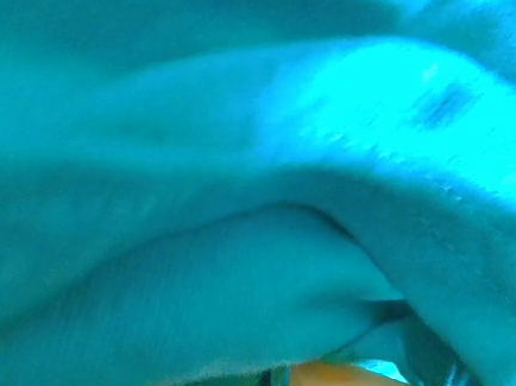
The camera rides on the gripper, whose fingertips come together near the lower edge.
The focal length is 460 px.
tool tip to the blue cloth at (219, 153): 48 millimeters.
